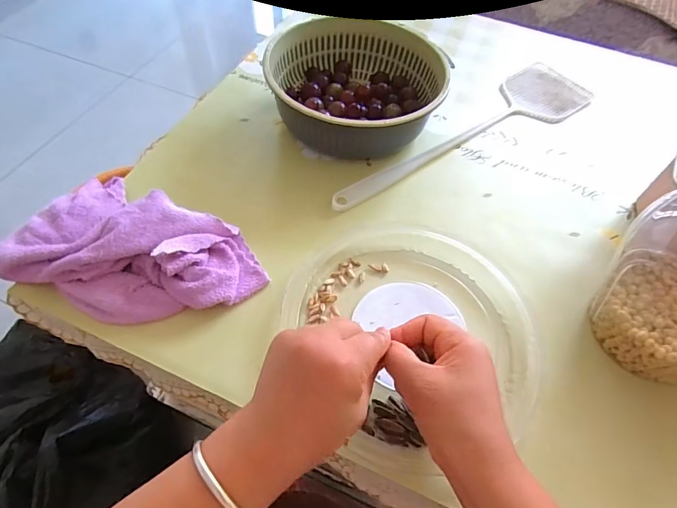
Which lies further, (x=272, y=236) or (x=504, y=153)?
(x=504, y=153)

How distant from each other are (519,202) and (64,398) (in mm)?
679

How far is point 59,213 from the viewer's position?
0.42 m

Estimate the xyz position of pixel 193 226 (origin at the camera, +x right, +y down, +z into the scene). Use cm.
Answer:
(-13.9, -2.6, 39.7)

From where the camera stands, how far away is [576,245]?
0.47 metres

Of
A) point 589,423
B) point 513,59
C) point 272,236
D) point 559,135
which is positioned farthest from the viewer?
point 513,59

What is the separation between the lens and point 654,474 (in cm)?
33.6

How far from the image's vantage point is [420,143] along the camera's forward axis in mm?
545

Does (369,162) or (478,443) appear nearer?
(478,443)

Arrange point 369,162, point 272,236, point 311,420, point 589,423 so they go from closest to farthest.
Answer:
point 311,420
point 589,423
point 272,236
point 369,162

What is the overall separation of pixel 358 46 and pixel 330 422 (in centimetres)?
52.4

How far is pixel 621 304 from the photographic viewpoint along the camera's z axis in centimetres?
36.9

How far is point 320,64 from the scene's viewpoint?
593mm

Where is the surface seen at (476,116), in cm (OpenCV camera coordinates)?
(19.6, -19.5, 59.0)

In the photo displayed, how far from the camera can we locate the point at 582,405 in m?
0.36

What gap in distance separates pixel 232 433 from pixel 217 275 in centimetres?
16.3

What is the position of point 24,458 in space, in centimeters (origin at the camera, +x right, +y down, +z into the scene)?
(-43.9, 28.6, 58.1)

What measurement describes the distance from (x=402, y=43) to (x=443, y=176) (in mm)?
205

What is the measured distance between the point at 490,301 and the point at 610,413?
13.5 cm

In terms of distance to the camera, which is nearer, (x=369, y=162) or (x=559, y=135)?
(x=369, y=162)

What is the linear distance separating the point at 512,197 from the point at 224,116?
387 millimetres

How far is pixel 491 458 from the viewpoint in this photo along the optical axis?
259 millimetres

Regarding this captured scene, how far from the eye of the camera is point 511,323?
1.313 ft
